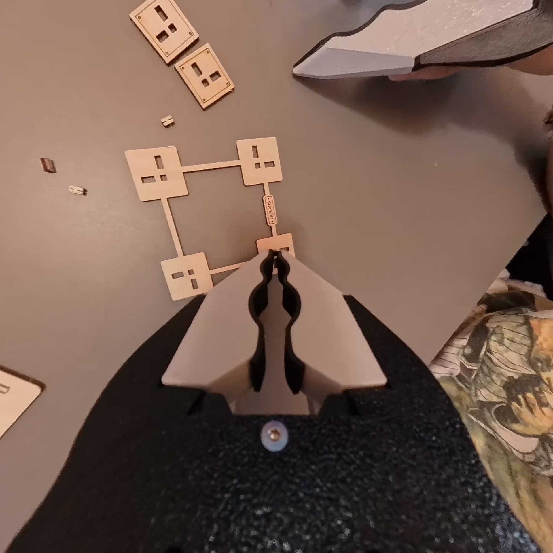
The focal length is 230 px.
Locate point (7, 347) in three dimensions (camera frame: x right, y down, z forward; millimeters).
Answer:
(-142, 38, 122)

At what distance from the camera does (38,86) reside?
0.107 m

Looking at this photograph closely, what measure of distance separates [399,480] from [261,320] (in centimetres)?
12.9

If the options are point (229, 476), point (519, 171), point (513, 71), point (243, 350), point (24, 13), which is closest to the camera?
point (229, 476)

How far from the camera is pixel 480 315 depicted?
10.91 inches

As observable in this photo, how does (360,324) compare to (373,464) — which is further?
(360,324)

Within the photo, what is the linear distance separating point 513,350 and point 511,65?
0.252 m

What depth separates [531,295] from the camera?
0.296 m

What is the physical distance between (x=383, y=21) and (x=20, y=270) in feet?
0.704

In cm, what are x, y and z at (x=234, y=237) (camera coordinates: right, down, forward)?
(-2.7, -2.5, 15.0)

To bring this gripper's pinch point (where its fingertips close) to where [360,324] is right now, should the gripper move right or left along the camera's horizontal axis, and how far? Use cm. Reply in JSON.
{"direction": "right", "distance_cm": 3.0}

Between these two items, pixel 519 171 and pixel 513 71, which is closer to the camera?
pixel 513 71

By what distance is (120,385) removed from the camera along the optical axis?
0.208 feet

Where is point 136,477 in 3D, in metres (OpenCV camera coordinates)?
(-0.027, 0.038, 0.044)

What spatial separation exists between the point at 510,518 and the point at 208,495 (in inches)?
2.18

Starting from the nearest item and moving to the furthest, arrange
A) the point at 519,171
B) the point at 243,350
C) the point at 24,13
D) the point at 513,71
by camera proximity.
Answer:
the point at 243,350 < the point at 24,13 < the point at 513,71 < the point at 519,171

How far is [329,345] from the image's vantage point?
0.247 feet

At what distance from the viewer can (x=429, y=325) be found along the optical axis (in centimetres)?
22.8

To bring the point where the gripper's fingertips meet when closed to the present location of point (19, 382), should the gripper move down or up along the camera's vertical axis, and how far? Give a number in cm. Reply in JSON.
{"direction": "down", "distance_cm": 7.1}

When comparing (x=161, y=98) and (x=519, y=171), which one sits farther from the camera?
(x=519, y=171)

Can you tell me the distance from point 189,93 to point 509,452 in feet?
1.226

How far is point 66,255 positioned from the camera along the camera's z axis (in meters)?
0.123

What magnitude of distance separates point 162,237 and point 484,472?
0.155m

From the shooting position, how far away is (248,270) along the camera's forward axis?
112 millimetres

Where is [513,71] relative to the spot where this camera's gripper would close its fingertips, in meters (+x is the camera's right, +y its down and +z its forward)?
(0.202, -0.160, 0.045)

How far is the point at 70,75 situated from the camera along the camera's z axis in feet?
0.359

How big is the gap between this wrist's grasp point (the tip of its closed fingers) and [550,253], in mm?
410
